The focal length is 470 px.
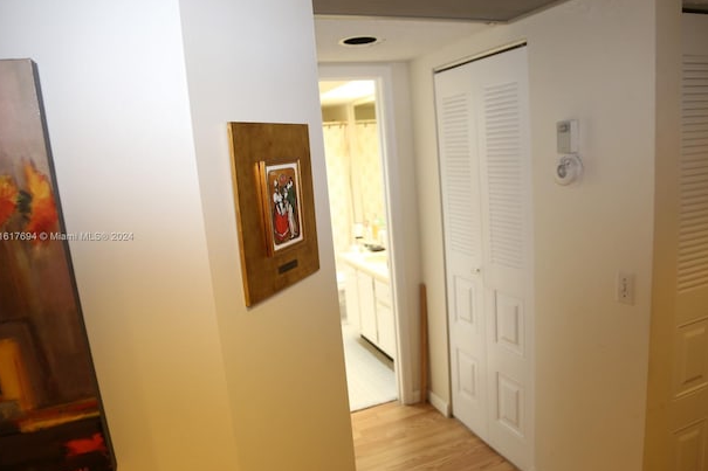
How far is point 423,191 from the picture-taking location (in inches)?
119

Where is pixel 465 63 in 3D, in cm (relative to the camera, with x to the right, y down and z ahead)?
(58, -90, 248)

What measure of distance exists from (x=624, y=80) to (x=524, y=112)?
53 cm

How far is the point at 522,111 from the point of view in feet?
7.05

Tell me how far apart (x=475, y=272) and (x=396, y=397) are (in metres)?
1.24

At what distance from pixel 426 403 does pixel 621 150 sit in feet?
7.37

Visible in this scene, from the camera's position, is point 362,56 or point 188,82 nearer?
point 188,82

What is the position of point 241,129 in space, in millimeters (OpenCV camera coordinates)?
(-251, -238, 1062)

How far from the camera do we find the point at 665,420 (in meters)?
1.82

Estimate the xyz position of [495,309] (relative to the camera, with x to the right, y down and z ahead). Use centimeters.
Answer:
(77, 40, 256)

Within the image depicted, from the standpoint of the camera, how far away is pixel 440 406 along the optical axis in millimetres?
3184

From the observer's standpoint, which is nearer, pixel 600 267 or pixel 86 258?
pixel 86 258

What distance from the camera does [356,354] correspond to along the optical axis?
4051 mm

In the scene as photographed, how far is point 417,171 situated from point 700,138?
62.5 inches

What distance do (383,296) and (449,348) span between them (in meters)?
0.73

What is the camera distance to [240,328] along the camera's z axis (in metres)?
1.11

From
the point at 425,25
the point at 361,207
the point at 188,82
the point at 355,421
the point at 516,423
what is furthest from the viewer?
the point at 361,207

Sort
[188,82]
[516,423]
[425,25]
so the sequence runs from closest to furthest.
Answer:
[188,82] < [425,25] < [516,423]

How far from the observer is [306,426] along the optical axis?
134cm

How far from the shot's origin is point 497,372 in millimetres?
2613

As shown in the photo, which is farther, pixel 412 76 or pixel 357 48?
pixel 412 76

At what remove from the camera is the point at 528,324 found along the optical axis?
233 centimetres

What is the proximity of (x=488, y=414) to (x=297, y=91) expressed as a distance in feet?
7.41
